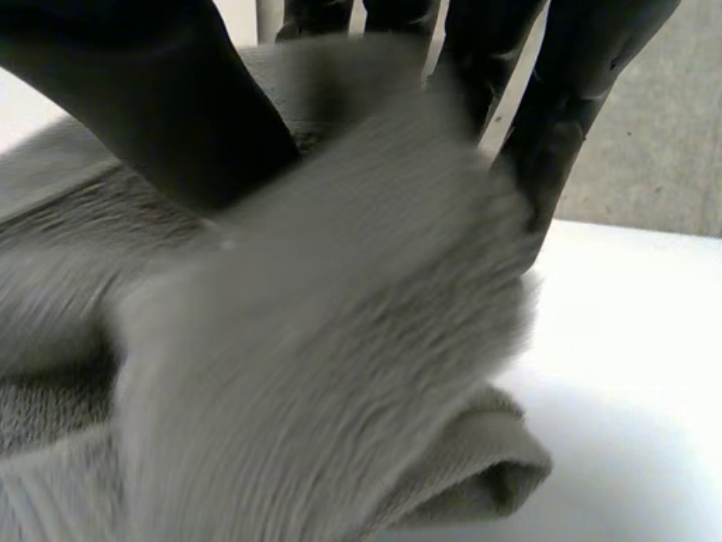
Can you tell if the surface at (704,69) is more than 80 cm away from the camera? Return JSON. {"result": false}
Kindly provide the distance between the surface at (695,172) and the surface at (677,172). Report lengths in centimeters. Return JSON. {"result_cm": 1.4}
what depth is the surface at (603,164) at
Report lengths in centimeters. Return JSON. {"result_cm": 54.8}
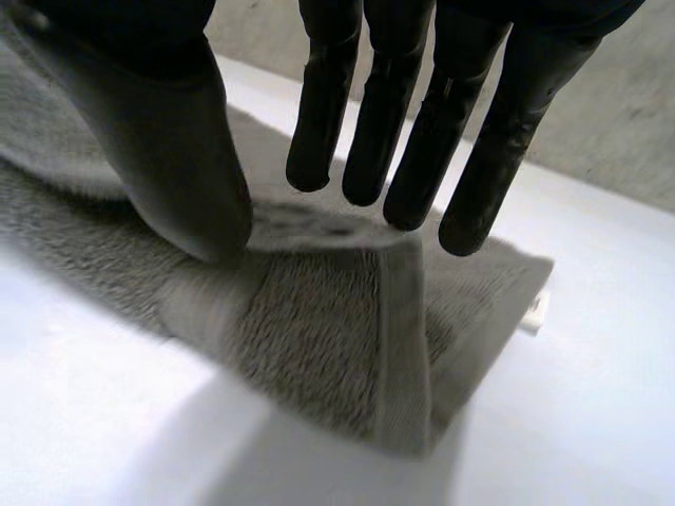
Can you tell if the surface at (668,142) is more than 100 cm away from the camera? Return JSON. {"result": false}
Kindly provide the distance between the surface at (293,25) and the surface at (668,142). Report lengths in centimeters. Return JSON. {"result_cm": 58.9}
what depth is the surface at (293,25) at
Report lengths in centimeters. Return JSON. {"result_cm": 70.6}
